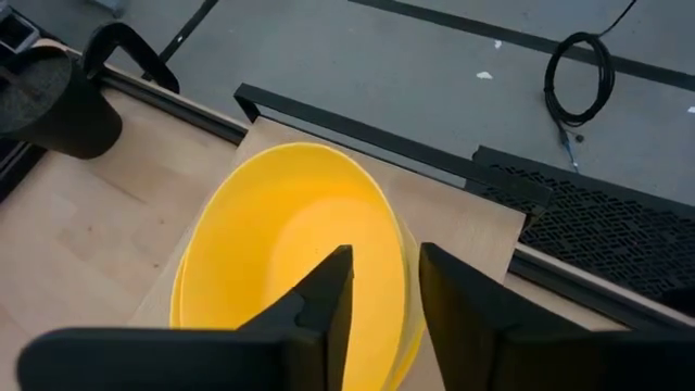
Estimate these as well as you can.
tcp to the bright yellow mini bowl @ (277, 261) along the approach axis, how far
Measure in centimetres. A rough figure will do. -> 5 centimeters
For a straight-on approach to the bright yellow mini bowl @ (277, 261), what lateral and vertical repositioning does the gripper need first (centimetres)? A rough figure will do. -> Left by 5 centimeters; down by 3 centimeters
